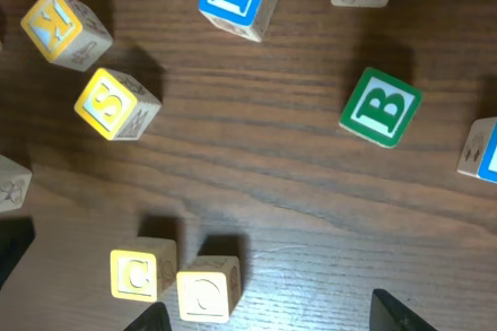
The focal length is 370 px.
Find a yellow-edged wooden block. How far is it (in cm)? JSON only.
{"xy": [209, 282], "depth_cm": 20.6}
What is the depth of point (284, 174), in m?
0.22
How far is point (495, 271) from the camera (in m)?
0.20
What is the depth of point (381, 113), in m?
0.18
